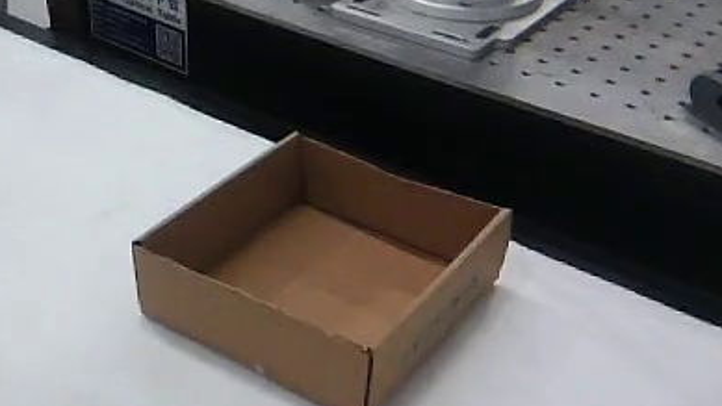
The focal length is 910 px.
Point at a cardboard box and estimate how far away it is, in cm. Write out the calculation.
Location: (322, 267)
Edges: (201, 198), (452, 327)
Size in pixels = √((452 − 201)² + (327 − 198)²) = 282 px
Real size ≈ 15.8 cm
Distance = focal length × real size ÷ size in pixels = 910 × 15.8 ÷ 282 = 51.0 cm
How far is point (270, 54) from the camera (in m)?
0.704
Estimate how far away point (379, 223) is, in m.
0.566
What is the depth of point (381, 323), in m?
0.508
